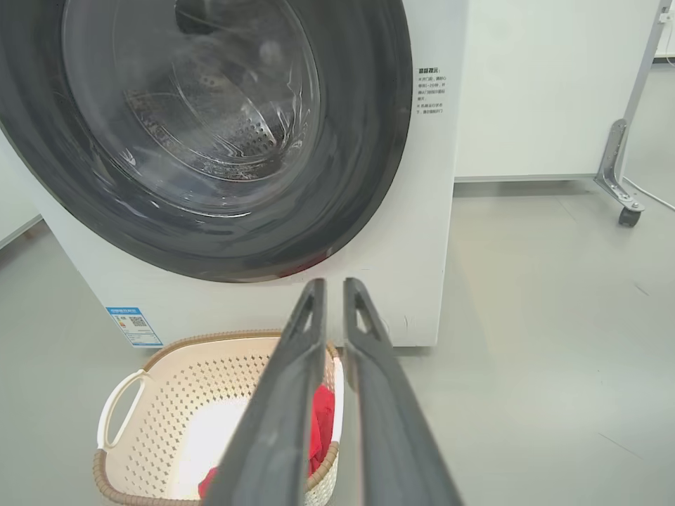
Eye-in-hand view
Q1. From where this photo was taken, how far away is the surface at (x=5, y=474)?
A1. ~50.9 cm

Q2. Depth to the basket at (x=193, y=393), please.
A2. ~51.2 cm

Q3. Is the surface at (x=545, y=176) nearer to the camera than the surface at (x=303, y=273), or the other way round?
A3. the surface at (x=303, y=273)

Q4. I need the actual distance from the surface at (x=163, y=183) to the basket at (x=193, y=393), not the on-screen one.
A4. ~30.6 cm

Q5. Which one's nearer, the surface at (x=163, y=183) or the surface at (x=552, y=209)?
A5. the surface at (x=163, y=183)

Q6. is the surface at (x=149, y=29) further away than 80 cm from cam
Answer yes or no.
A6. no

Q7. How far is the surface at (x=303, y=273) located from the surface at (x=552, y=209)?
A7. ~87.2 cm

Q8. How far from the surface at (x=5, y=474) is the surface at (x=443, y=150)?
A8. ~81.1 cm

